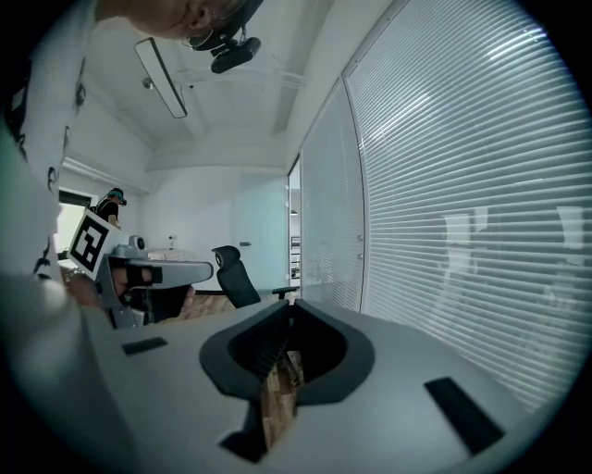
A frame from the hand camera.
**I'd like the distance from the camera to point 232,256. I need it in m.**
About 1.119 metres from the camera.

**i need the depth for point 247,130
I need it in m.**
The camera is 2.541 metres from point 247,130.

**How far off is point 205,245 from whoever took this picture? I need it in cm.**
235.0 centimetres from the camera.

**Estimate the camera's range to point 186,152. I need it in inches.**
I'd estimate 87.0 inches.

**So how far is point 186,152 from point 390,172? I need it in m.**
Just about 3.517 metres.

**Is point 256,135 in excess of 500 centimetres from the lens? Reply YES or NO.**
NO

